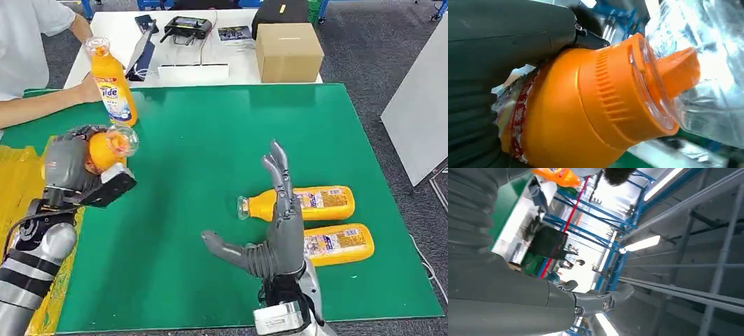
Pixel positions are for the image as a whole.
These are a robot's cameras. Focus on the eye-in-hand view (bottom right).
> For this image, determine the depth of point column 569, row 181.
Approximately 67.3 centimeters.
